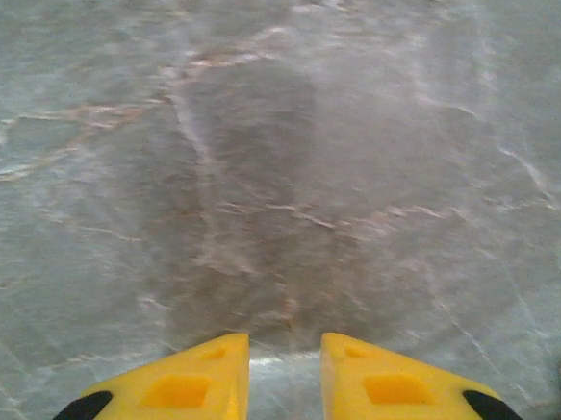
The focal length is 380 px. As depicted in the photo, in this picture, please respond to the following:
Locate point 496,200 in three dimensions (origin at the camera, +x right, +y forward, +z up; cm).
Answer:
(5.5, 9.4, 0.2)

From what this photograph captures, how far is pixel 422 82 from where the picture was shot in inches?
3.39

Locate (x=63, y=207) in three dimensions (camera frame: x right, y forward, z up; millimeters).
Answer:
(-49, 85, 1)

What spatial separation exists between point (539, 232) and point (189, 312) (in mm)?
93

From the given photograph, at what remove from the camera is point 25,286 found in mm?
88

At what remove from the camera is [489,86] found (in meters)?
0.088

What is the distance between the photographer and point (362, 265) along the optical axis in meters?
0.095

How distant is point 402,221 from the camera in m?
0.093

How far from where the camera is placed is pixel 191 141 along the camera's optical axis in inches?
3.33

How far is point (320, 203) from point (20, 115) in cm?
6.9

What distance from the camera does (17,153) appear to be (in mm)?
82

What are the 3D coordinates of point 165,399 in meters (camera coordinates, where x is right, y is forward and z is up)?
(-0.022, 0.072, -0.036)

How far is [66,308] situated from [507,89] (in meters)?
0.118

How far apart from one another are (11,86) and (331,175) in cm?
7.2

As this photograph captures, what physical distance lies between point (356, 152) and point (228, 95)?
3.2cm

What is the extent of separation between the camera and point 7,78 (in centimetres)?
7.9

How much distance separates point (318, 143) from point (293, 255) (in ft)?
0.090

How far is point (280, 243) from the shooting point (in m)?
0.092
